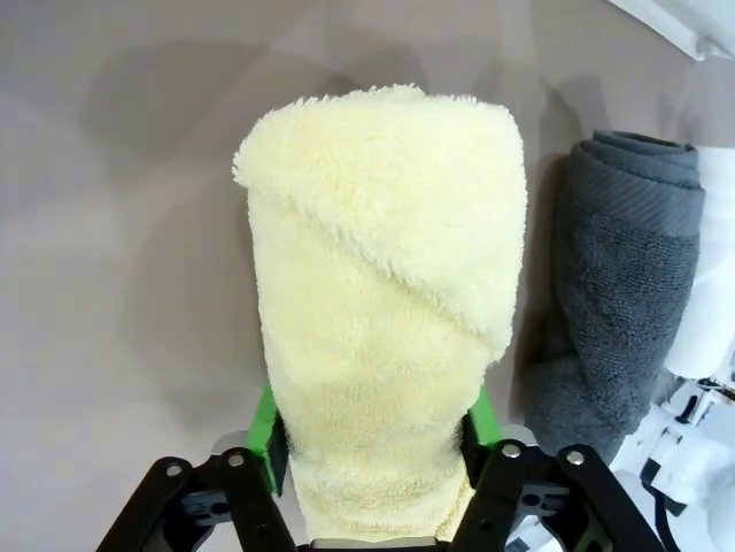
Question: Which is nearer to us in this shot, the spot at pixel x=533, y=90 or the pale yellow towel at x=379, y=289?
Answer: the pale yellow towel at x=379, y=289

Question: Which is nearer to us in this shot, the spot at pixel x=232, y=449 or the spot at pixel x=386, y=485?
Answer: the spot at pixel x=232, y=449

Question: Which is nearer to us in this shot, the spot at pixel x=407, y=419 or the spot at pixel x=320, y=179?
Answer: the spot at pixel x=320, y=179

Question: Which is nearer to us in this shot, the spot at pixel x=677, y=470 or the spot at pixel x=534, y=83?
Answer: the spot at pixel x=534, y=83

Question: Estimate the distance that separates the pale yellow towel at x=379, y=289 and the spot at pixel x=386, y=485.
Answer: 0.071 meters

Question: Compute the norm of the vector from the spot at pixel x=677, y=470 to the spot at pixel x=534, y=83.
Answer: 0.577 meters

